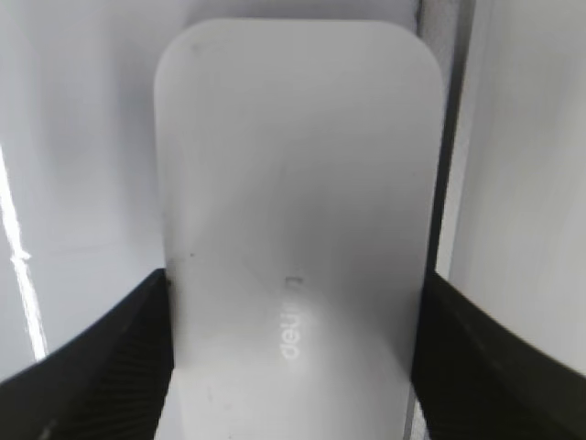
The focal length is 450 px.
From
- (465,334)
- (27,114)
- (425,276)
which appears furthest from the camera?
(27,114)

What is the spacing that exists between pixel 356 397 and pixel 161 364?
0.166 feet

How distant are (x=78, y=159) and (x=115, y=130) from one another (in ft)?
0.05

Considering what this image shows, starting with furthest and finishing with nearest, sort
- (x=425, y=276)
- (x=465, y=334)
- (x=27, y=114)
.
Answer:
(x=27, y=114), (x=425, y=276), (x=465, y=334)

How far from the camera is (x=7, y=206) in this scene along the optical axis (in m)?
0.14

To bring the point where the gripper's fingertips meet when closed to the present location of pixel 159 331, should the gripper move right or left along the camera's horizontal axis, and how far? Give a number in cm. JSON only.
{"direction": "left", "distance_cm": 2.9}

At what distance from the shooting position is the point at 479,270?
16.1 centimetres

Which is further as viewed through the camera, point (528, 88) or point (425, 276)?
point (528, 88)

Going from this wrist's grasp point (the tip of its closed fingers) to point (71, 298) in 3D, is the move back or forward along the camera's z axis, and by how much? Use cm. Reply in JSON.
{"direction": "forward", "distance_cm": 3.6}

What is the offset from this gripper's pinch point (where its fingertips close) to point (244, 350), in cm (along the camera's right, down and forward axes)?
(-1.2, 1.2, -0.7)

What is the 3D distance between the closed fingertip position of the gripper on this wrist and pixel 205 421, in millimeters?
41

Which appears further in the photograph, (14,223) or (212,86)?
(14,223)

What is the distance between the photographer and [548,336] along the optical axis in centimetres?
17.1

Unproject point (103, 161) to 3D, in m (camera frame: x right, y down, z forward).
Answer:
(-0.059, -0.013, 0.140)

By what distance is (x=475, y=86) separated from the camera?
13.7cm

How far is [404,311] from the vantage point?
10.9 cm

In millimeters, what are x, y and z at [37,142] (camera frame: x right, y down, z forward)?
(-78, -18, 137)

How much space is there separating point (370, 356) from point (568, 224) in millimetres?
90

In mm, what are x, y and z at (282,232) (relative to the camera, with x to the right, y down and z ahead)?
(-3, 7, 105)

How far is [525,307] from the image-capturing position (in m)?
0.17

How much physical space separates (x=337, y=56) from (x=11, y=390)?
3.29 inches

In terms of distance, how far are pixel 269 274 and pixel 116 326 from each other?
35 mm

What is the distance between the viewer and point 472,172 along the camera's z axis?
14.8 cm

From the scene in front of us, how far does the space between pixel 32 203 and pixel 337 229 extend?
0.10 m

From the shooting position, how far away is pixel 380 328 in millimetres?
111

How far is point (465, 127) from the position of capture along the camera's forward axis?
0.14 metres
